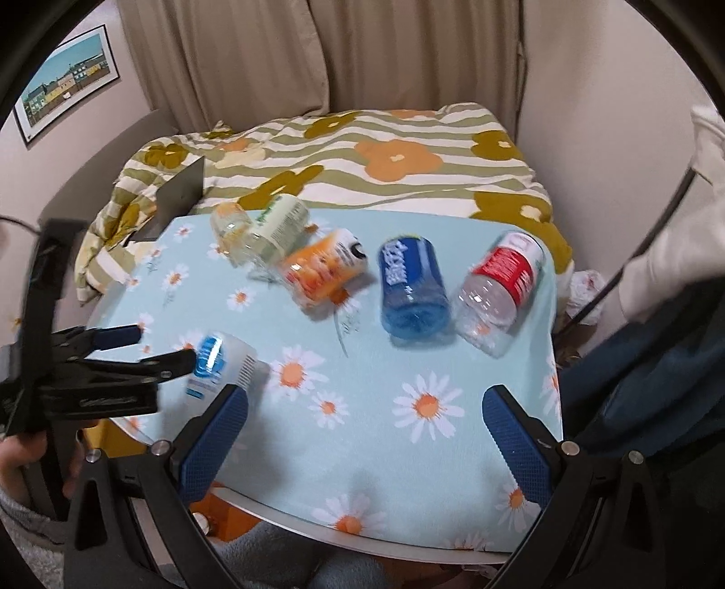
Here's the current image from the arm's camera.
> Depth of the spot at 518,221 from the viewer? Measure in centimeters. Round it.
Depth: 44 cm.
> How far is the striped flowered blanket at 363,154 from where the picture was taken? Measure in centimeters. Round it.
Looks like 82 cm.
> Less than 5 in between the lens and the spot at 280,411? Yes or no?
no
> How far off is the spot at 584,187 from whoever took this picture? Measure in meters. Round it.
That's 0.59 m.
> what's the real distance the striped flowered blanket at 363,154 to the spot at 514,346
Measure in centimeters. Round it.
My estimate is 80 cm.
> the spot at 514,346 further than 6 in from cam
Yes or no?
yes
